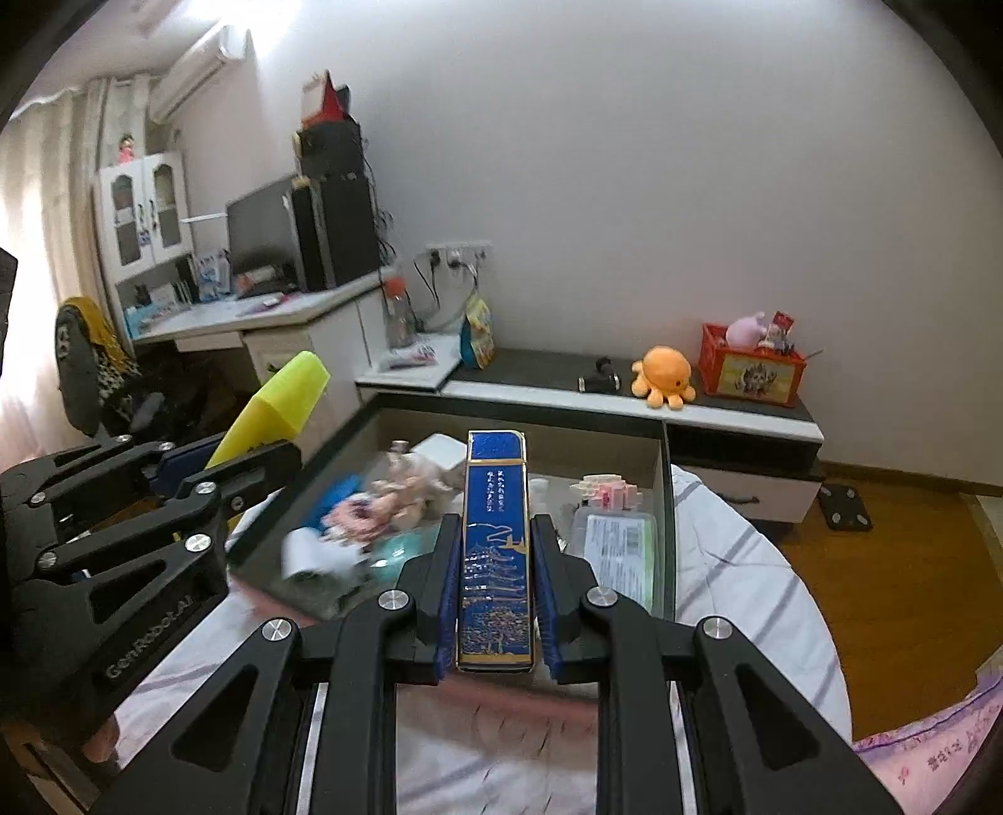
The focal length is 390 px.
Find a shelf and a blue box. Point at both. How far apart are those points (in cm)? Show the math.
Shelf: pixel (565, 392), depth ≈ 106.5 cm
Blue box: pixel (496, 552), depth ≈ 10.2 cm
Offset across the image ≈ 24.1 cm
Depth offset = 106.5 - 10.2 = 96.3 cm
Total distance = √(offset across the image² + depth offset²) = √(24.1² + 96.3²) = 99.3 cm
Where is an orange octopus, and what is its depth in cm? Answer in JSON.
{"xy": [665, 377], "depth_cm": 96.0}
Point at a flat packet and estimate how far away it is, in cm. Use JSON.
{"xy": [618, 546], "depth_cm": 22.5}
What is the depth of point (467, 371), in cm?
122.9
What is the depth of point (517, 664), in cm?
8.2
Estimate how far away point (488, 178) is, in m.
1.060
